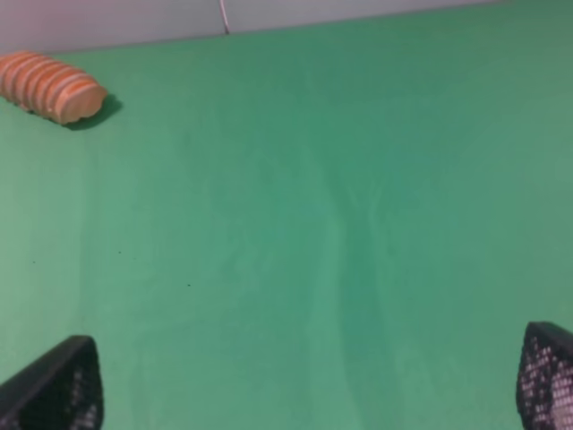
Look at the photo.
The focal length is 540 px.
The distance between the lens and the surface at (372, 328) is 14 in.
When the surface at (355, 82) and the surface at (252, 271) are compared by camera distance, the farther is the surface at (355, 82).
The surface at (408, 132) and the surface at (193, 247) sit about 9 in from each other.
